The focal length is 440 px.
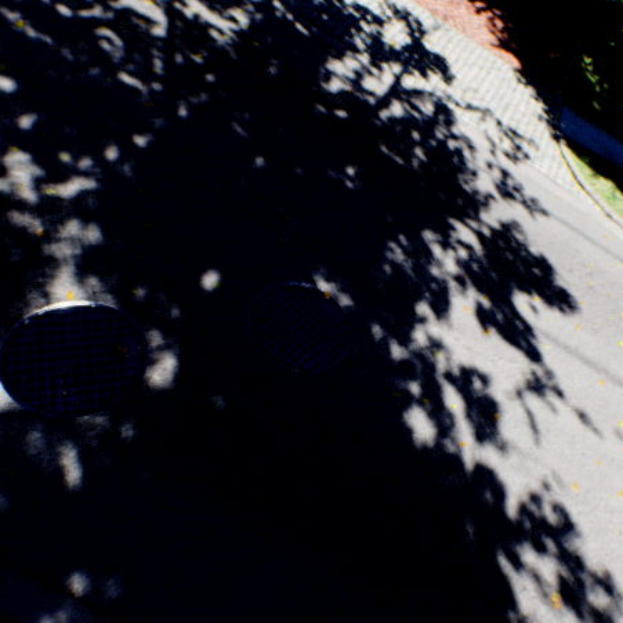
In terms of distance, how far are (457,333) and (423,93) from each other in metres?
5.17

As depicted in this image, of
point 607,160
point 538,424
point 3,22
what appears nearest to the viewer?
point 538,424

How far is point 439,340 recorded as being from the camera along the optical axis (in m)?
5.36

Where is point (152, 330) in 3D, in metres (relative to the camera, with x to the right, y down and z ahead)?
(-1.52, 0.21, 4.55)

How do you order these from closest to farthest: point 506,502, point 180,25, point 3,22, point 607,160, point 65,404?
point 65,404 < point 506,502 < point 3,22 < point 180,25 < point 607,160

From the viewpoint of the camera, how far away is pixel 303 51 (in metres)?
7.92

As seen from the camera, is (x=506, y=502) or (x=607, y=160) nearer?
(x=506, y=502)

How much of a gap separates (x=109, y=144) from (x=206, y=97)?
1646 mm

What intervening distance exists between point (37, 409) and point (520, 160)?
8.27 metres

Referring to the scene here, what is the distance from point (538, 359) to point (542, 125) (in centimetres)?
593

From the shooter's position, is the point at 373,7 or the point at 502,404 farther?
the point at 373,7

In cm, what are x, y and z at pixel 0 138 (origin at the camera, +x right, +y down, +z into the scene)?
(-328, -182, 534)

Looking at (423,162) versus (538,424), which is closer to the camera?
(538,424)

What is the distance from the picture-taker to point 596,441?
16.8ft

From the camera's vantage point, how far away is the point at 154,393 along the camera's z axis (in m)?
4.22

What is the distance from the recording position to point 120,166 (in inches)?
219

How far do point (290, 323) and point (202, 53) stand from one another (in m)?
4.70

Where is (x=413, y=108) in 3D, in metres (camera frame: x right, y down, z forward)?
(1.86, -3.57, 7.96)

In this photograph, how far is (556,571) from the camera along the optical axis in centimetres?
413

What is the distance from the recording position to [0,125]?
5.44 meters

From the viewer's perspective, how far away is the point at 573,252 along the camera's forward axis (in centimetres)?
707

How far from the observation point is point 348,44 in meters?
8.45

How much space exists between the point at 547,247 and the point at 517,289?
4.35ft
